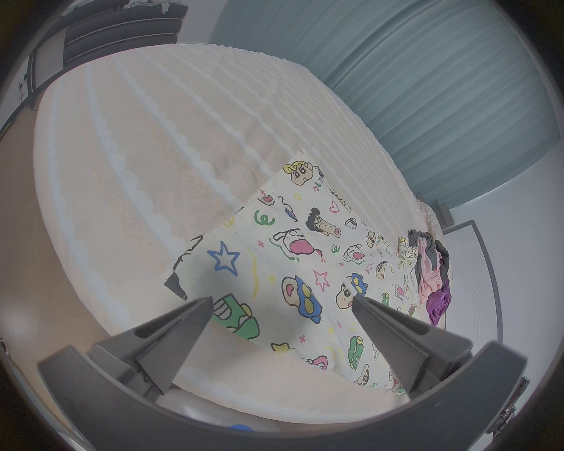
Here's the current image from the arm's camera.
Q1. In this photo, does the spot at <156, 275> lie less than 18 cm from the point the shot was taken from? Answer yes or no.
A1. yes

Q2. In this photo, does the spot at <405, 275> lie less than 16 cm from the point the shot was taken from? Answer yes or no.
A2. no

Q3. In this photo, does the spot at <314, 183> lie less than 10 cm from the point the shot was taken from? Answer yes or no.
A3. no

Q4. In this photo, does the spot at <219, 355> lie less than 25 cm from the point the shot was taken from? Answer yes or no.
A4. yes

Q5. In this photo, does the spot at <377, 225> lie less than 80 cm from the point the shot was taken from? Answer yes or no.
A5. yes

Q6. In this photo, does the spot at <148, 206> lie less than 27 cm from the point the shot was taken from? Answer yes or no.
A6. yes

